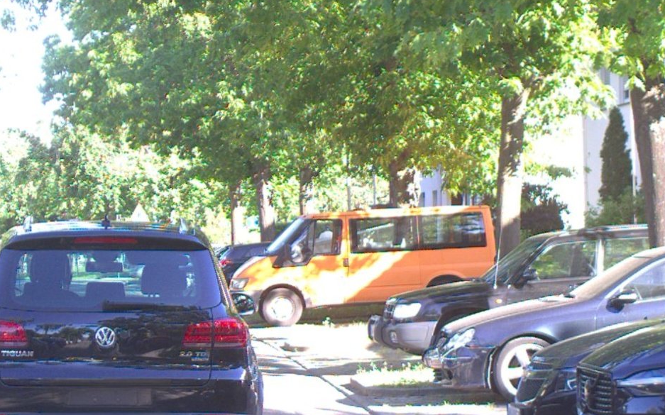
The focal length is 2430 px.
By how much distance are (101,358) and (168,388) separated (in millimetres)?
398

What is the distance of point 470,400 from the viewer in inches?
903

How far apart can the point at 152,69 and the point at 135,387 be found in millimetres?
57673

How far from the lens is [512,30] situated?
27846mm

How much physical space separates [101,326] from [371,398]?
11446 millimetres

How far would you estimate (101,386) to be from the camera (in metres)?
12.9

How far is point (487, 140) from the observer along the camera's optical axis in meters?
45.1

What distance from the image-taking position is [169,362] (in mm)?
13097

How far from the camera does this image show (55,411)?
1302 centimetres

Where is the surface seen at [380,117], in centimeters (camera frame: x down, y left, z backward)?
(-170, -90, -4630)

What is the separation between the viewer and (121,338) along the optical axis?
13.1 meters

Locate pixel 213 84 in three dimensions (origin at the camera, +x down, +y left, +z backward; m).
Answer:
(-3.31, 3.20, -65.55)

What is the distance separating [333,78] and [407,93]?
2336mm

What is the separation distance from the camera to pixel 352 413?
2216cm

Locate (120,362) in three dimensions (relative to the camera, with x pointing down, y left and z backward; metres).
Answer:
(0.83, 1.14, -13.08)

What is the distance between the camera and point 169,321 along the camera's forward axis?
1317cm
